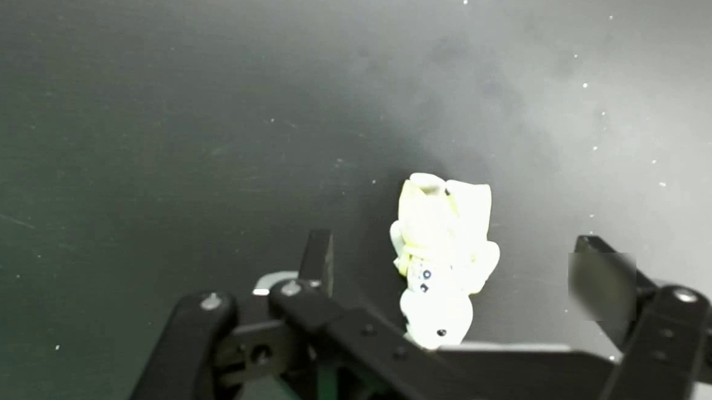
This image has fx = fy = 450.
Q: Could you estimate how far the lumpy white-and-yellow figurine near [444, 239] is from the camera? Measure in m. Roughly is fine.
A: 0.19 m from the camera.
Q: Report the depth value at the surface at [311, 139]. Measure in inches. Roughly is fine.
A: It's 8 in away.
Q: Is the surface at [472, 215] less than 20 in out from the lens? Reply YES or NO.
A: YES
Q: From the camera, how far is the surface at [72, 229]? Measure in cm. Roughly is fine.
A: Estimated at 22 cm.
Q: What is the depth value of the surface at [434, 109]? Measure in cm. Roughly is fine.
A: It's about 20 cm away.
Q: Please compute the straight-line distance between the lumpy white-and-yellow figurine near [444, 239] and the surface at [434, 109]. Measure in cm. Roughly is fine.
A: It's about 6 cm.
